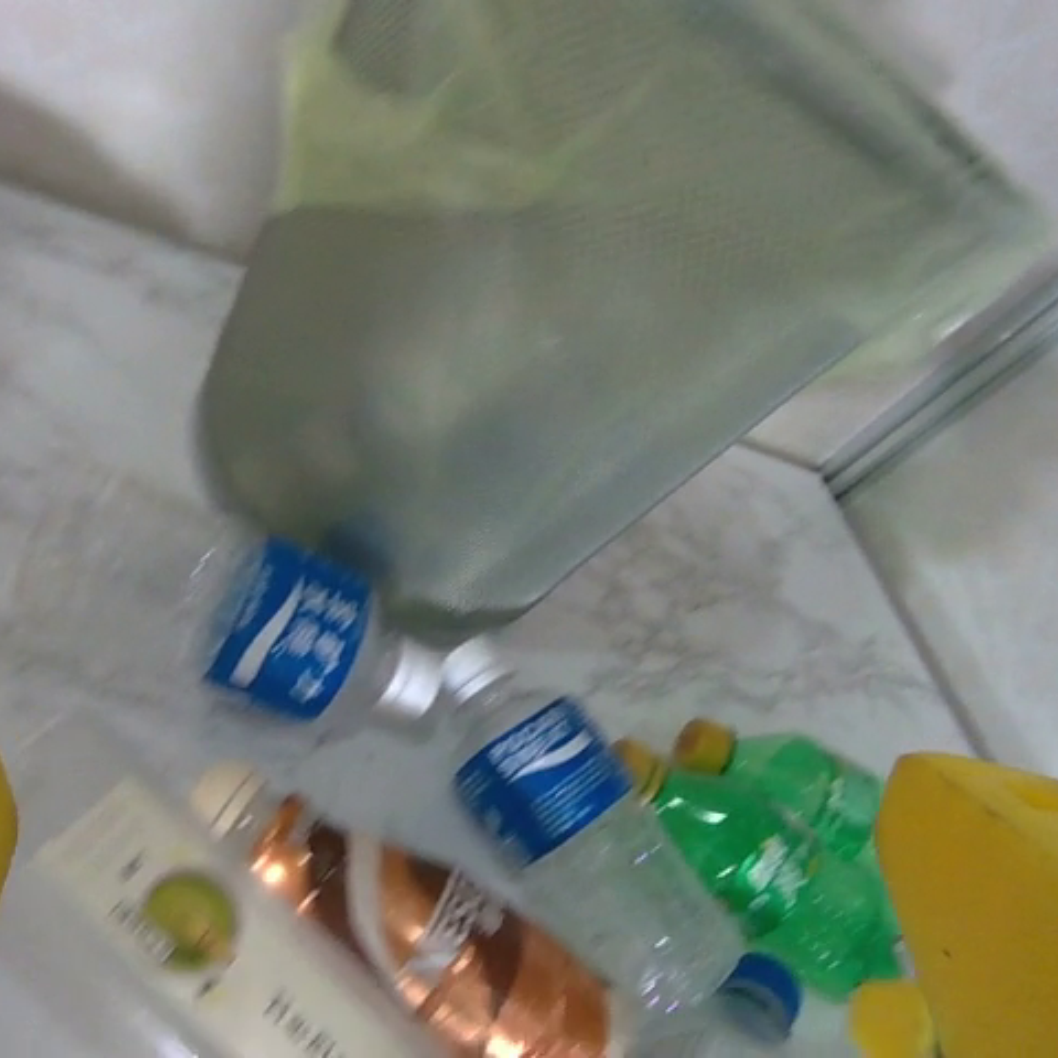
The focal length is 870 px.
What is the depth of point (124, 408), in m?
0.41
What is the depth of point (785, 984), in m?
0.36
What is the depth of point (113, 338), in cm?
43.6
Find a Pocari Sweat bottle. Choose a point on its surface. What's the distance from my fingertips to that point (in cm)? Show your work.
Where the fingertips would meet: at (444, 794), depth ≈ 9.5 cm
Pocari Sweat bottle: at (607, 882), depth ≈ 32.5 cm
Ahead = object depth − fingertip depth = 32.5 − 9.5 = 23.0 cm
Right of the fingertips ≈ 6.4 cm
Down from the fingertips ≈ 10.6 cm
Distance = √(ahead² + right² + down²) = √(23.0² + 6.4² + 10.6²) = 26.1 cm
